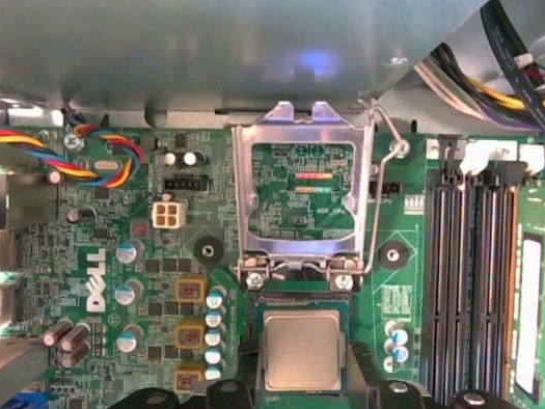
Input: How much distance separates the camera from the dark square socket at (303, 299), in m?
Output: 0.164 m
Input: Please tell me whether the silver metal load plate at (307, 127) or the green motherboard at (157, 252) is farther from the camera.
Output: the green motherboard
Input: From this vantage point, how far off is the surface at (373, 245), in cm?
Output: 16.1 cm
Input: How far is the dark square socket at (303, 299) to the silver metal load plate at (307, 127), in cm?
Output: 6.9 cm
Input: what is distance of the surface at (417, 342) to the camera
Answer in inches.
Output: 6.6 in
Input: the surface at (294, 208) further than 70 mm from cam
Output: yes
